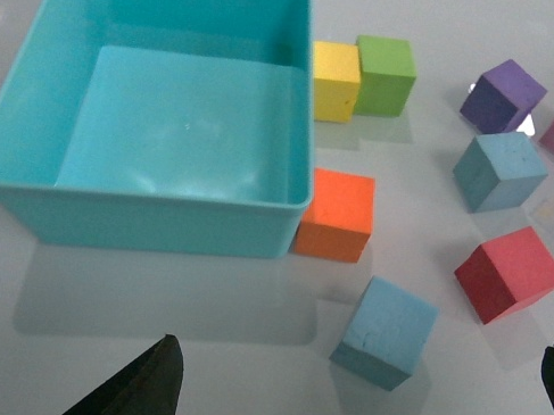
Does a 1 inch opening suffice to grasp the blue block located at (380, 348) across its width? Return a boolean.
false

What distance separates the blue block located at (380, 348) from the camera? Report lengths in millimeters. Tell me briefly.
In this image, the depth of the blue block located at (380, 348) is roughly 332 millimeters.

